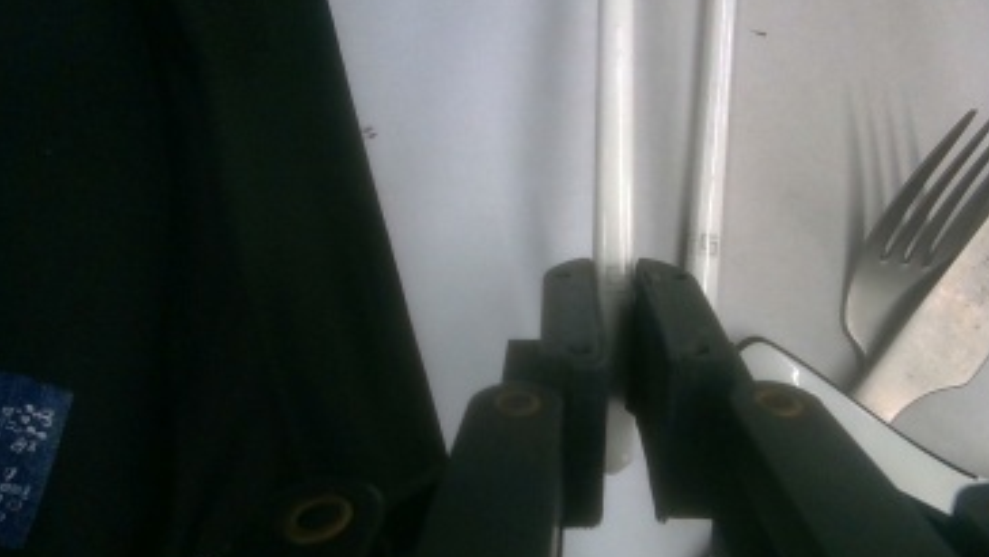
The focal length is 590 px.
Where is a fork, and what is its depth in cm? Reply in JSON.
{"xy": [941, 205], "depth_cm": 15.2}
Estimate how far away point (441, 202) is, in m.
0.139
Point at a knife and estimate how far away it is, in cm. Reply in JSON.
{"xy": [944, 340], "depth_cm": 14.6}
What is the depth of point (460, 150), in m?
0.138
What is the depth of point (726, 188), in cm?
14.6
